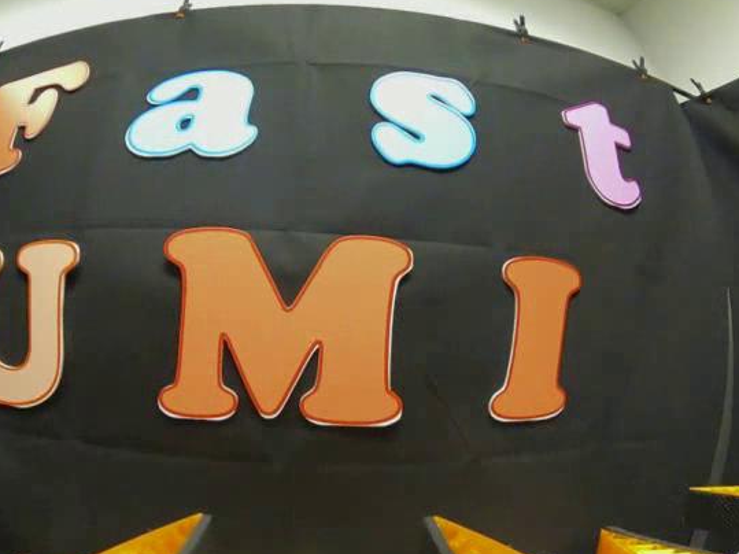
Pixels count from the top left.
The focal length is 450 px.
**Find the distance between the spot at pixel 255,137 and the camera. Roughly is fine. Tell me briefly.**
About 64 centimeters.

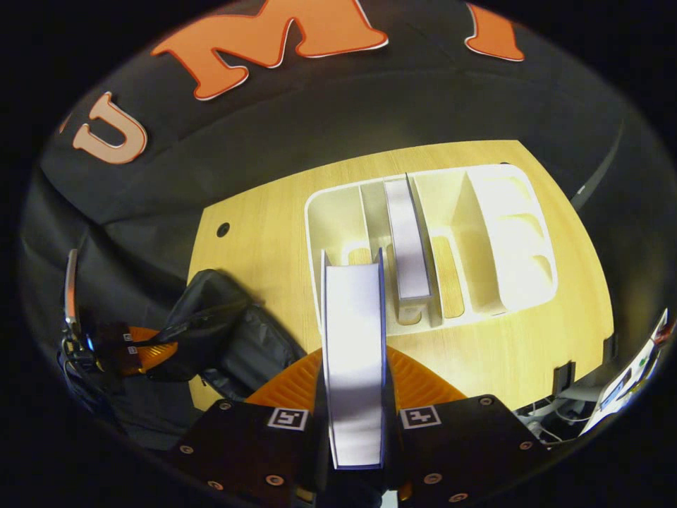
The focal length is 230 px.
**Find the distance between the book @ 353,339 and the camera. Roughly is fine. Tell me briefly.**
About 11 centimeters.

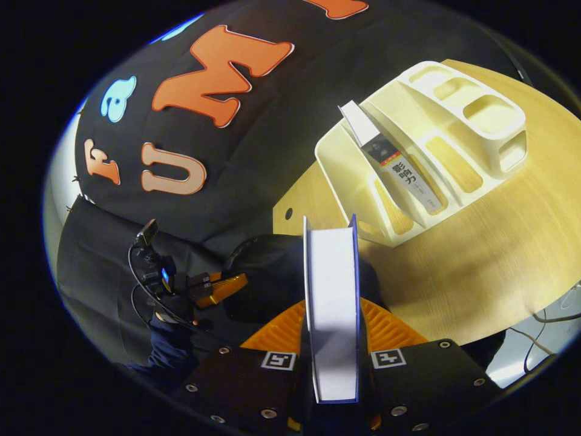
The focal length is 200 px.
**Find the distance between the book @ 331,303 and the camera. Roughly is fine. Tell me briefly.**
About 11 centimeters.

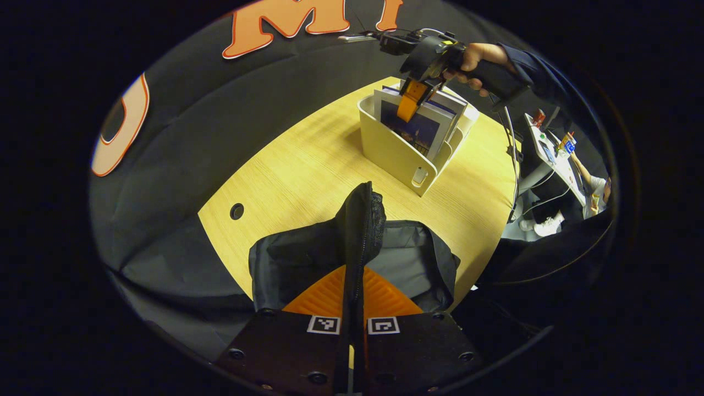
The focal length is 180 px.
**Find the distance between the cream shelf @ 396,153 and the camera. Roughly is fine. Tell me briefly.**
About 37 centimeters.

